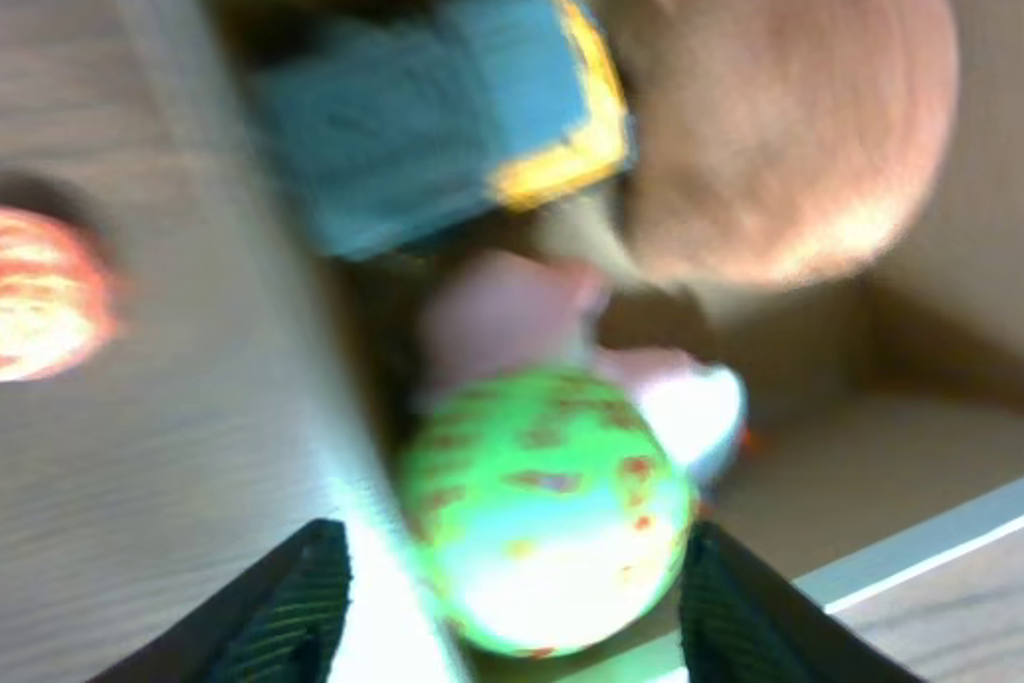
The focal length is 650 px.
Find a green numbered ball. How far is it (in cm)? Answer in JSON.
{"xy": [547, 495], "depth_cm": 13.0}
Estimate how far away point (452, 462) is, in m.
0.133
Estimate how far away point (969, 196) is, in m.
0.178
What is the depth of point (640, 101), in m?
0.175
